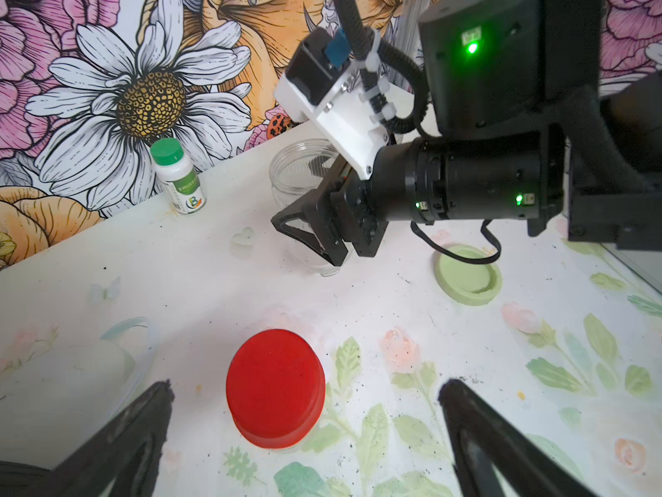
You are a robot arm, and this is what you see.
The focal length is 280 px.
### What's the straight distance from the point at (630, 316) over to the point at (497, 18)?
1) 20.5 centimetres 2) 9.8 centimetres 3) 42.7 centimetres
3

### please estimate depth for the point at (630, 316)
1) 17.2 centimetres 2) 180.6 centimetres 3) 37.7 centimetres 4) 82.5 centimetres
3

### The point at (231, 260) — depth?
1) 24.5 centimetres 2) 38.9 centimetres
2

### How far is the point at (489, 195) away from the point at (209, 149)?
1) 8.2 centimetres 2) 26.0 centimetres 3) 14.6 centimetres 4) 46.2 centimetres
4

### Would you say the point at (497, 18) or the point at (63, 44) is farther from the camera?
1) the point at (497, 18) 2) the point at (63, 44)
2

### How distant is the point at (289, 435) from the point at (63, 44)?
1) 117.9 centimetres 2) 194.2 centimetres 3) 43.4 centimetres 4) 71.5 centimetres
3

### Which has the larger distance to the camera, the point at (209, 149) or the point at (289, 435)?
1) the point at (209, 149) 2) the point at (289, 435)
1

